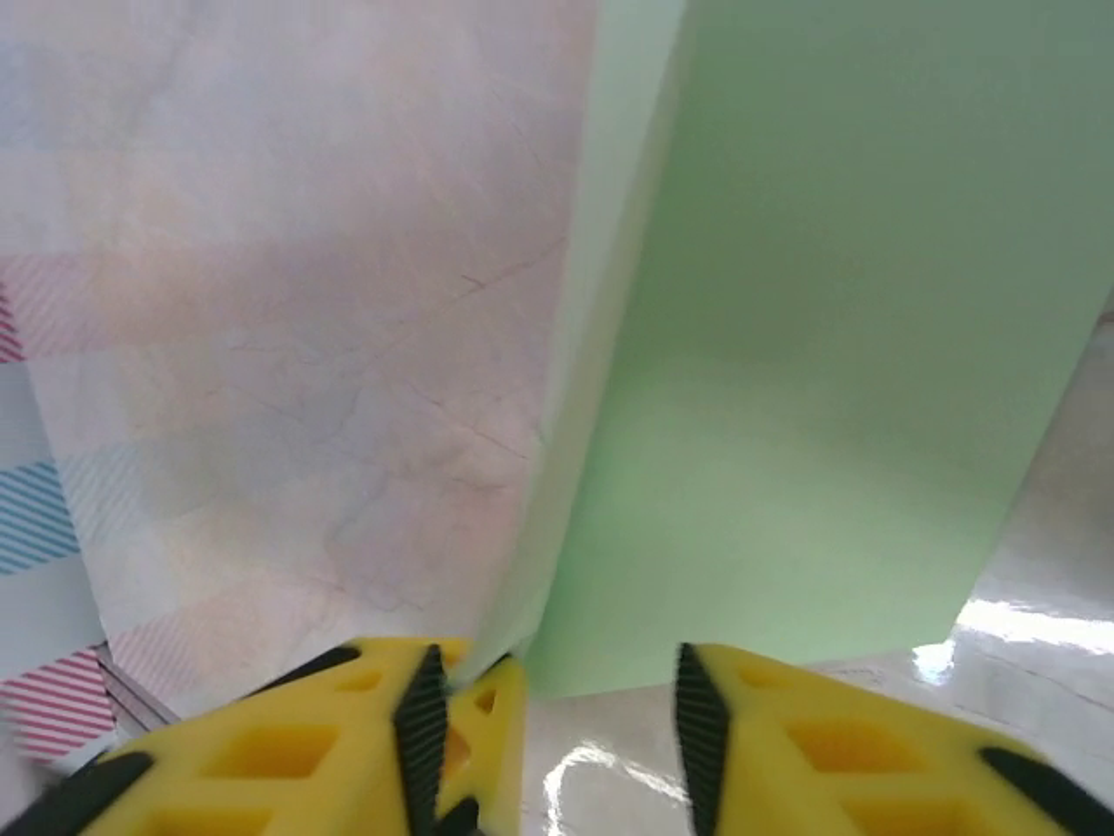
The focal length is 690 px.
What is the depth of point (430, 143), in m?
0.173
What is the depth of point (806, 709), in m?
0.070
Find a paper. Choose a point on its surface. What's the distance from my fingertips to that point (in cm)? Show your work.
Where the fingertips would meet: at (559, 678), depth ≈ 9.3 cm
Paper: at (872, 283), depth ≈ 11.2 cm
Forward = object depth - fingertip depth = 11.2 - 9.3 = 1.9 cm
Right of the fingertips ≈ 5.2 cm
Down from the fingertips ≈ -5.8 cm
Distance = √(forward² + right² + down²) = √(1.9² + 5.2² + (-5.8)²) = 8.0 cm
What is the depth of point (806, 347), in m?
0.121
